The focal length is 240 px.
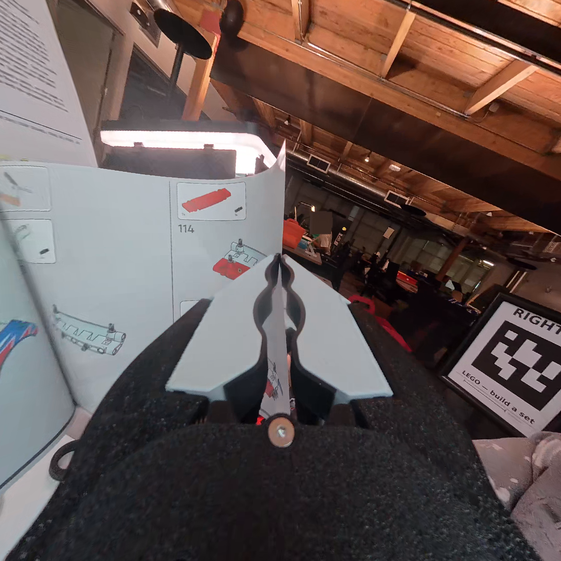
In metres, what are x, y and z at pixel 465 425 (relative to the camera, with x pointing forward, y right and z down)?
(0.664, 0.521, 0.409)

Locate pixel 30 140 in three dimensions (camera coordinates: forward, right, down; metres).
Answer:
(0.200, -0.212, -0.119)

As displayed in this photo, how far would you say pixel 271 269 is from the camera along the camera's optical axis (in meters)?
0.12

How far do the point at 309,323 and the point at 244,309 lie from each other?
26mm

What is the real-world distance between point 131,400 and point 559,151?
16.211 ft

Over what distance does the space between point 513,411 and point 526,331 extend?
199mm

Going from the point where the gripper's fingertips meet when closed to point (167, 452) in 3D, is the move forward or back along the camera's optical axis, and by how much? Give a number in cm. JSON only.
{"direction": "back", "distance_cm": 10.4}

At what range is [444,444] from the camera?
0.175 feet

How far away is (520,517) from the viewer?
0.970 ft

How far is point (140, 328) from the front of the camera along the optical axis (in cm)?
18.8

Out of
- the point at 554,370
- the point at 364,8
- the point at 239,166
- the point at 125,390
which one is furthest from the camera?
the point at 364,8

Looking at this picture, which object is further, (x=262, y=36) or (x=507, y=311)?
(x=262, y=36)

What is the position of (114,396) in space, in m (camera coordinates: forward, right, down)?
(0.062, -0.044, 0.031)

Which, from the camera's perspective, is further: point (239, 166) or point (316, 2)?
point (316, 2)

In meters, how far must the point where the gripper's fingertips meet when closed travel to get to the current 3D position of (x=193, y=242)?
0.07

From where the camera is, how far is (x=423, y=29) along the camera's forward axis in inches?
102.85

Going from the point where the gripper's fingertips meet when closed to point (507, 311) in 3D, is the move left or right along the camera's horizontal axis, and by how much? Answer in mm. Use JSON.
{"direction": "right", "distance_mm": 599}

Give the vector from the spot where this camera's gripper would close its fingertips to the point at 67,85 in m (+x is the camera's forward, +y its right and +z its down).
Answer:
(0.087, -0.217, -0.184)

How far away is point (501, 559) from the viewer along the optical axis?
37 millimetres

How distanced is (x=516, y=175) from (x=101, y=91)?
20.816 feet

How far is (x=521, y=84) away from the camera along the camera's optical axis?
106.42 inches

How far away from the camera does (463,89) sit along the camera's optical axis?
314.2 centimetres

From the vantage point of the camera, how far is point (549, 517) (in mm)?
282

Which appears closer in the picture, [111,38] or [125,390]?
[125,390]

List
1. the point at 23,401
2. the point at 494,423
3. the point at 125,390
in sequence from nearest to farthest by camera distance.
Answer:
the point at 125,390 < the point at 23,401 < the point at 494,423

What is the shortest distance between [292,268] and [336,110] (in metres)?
4.21

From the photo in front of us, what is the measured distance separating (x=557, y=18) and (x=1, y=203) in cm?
383.0
